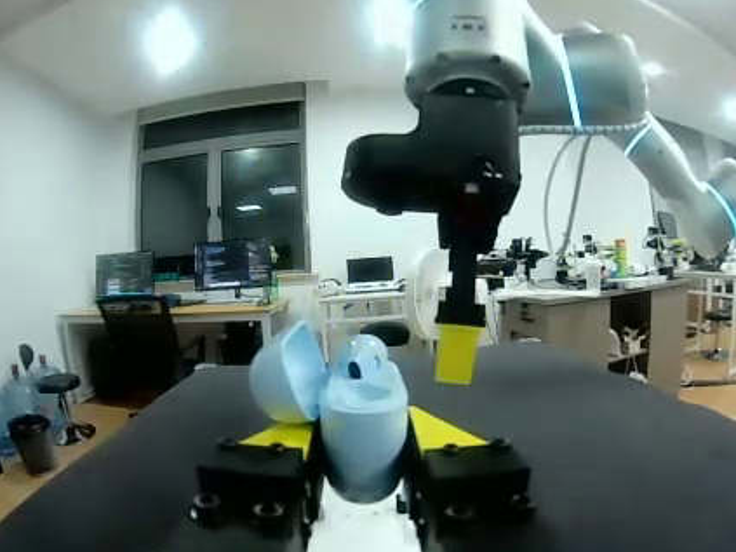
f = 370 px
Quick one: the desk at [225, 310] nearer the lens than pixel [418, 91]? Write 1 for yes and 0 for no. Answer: 0
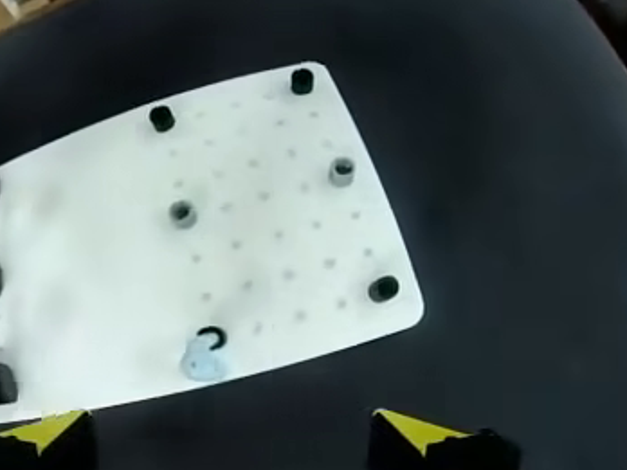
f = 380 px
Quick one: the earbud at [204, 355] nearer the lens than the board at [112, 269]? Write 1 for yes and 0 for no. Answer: 1
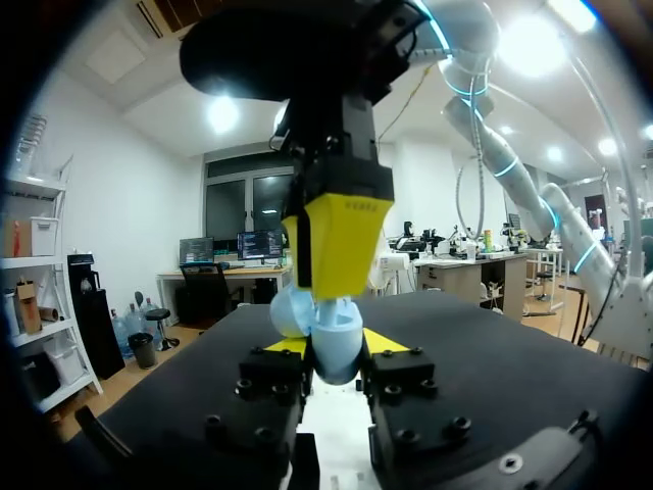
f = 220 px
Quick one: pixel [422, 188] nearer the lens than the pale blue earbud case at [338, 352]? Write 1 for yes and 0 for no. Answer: 0
